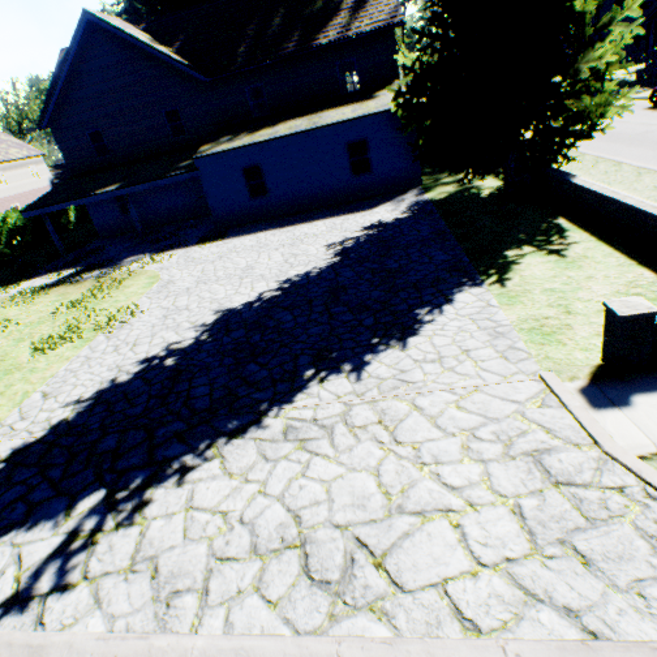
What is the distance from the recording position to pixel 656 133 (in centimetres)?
1791

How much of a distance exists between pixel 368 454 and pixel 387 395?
4.05 ft

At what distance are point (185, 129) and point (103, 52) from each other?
554 cm

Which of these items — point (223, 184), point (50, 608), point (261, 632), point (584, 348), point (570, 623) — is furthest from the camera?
point (223, 184)

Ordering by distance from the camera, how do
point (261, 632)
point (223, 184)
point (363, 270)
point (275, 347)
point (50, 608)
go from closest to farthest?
point (261, 632) < point (50, 608) < point (275, 347) < point (363, 270) < point (223, 184)

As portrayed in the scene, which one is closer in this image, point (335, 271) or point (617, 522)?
point (617, 522)

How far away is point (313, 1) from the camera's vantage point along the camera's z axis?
22020 millimetres

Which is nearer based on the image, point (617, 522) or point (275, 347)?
point (617, 522)

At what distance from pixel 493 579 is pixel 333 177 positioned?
17.9 metres

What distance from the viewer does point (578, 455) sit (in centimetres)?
480

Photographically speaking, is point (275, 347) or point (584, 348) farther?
point (275, 347)

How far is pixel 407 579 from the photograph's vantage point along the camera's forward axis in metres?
4.03

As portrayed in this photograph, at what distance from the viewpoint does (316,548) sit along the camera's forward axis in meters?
4.46

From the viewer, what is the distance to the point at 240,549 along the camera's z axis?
461 centimetres

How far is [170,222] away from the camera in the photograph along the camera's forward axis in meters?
25.8

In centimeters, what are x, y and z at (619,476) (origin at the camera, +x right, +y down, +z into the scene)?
(300, 152, 449)

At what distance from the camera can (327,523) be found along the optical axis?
15.4ft

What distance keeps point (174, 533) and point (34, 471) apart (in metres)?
3.32

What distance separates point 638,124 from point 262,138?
59.3 feet

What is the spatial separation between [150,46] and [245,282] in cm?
1706

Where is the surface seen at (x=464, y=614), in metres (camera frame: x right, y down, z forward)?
(1.15, 2.43, 3.68)

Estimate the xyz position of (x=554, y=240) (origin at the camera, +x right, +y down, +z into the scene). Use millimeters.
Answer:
(5498, -2164, 10333)

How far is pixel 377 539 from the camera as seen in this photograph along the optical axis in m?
4.42
